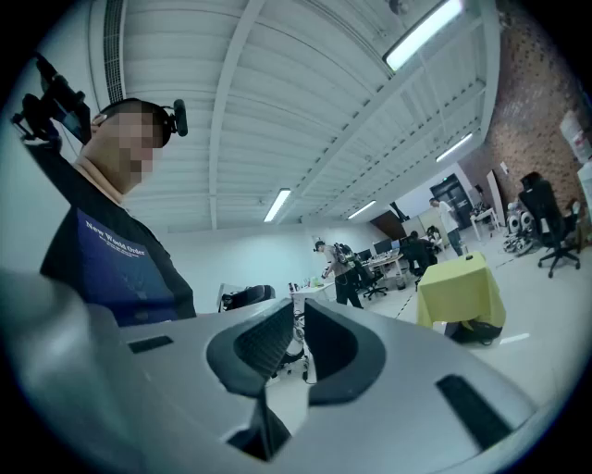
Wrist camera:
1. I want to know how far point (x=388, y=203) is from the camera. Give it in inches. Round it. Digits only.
187
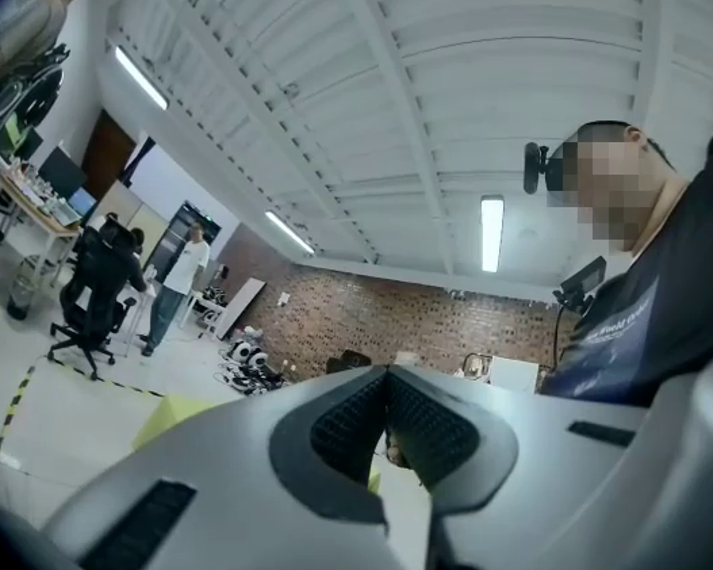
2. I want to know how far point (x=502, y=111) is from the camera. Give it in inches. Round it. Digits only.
37
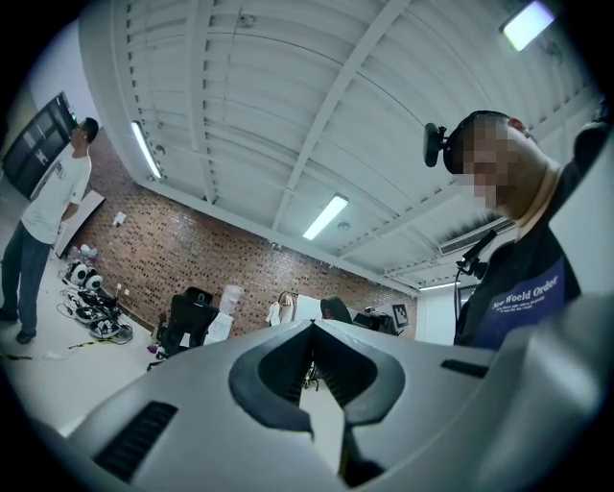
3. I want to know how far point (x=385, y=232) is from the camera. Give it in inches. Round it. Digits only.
94
